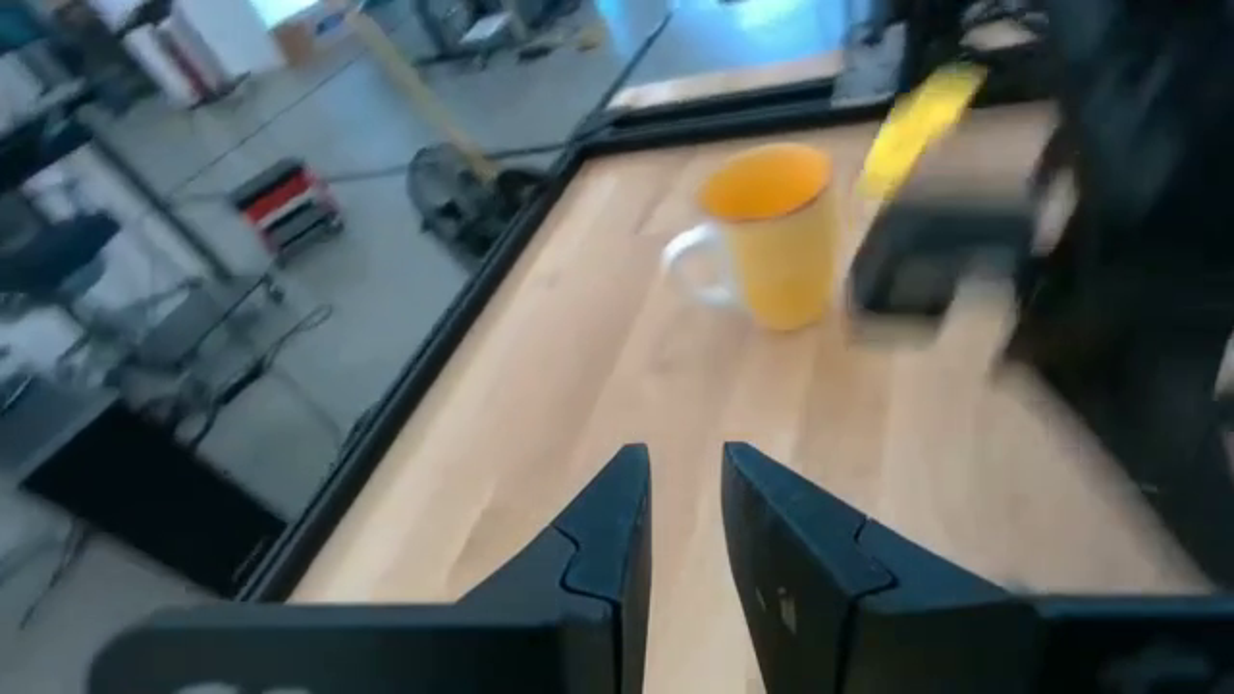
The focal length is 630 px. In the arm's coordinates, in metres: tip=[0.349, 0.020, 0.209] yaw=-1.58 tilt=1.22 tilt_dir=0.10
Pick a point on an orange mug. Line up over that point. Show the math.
Orange mug: at (768, 238)
Spot straight below the gripper: below the picture
Gap right in the picture ≈ 0.043 m
Gap up in the picture ≈ 0.248 m
Picture right, in the arm's axes = (cos(yaw), sin(yaw)) = (cos(-1.58), sin(-1.58)) = (-0.009, -1.000)
Picture up, in the arm's axes = (-sin(yaw), cos(yaw)) = (1.000, -0.009)
Move = gap right × picture right + gap up × picture up = 0.043 × (-0.009, -1.000) + 0.248 × (1.000, -0.009) = (0.248, -0.045) m
New position = tip + move = (0.349, 0.020) + (0.248, -0.045) = (0.597, -0.025) m
Distance to move = √(0.248² + (-0.045)²) = 0.252 m
Already lined up (within 0.02 m)? 0.252 ≥ 0.02, so no
